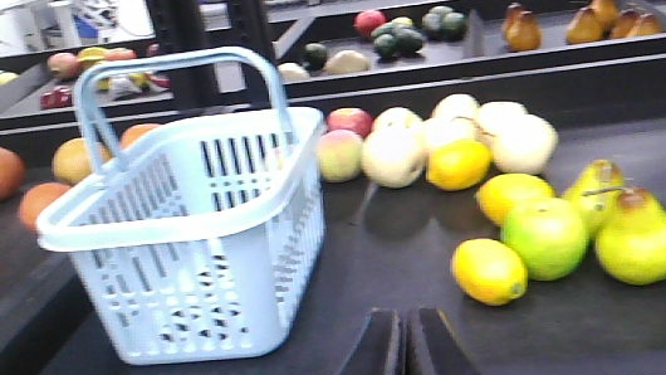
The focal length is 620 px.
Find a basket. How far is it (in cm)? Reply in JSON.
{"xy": [191, 234], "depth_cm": 46.2}
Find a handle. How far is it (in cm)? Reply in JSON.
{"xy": [93, 123], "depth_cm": 58.1}
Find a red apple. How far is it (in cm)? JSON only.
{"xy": [63, 64], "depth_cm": 177.4}
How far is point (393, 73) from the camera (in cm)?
112.8
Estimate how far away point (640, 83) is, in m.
1.01
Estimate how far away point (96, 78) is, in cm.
54.4
